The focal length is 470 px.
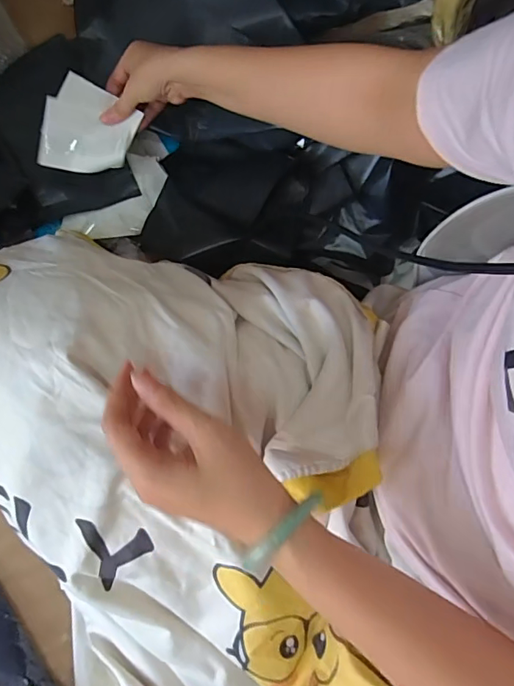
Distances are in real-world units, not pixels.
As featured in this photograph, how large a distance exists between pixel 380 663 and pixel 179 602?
0.186 meters

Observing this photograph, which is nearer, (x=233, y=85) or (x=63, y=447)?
(x=63, y=447)

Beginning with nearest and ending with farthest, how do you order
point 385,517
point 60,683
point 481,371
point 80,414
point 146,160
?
point 481,371 < point 80,414 < point 385,517 < point 60,683 < point 146,160

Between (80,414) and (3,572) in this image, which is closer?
(80,414)

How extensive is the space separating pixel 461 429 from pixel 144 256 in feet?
1.419

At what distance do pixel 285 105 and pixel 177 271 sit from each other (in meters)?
0.187

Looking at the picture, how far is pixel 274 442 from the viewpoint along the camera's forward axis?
40.2cm

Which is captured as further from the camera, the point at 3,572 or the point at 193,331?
the point at 3,572

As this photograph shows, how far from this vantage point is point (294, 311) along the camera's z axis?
417 millimetres

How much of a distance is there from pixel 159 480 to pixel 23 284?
22.1 centimetres

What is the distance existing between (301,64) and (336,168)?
166 millimetres

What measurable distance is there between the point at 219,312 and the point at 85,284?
121mm

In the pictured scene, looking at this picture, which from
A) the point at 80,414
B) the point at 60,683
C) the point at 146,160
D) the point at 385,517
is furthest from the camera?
the point at 146,160

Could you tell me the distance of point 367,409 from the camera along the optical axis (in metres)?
0.378

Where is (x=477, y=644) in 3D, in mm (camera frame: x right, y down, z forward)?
(118, 166, 314)

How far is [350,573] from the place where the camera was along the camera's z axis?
305 mm

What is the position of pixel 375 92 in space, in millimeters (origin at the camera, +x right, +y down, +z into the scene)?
(88, -198, 364)

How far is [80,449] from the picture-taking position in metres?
0.372

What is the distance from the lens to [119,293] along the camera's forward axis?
0.393 metres

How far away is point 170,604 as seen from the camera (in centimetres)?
42.3

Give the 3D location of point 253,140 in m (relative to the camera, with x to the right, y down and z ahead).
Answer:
(-0.010, -0.259, 0.572)

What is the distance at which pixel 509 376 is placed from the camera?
0.237 m

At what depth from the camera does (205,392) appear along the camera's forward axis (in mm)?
387
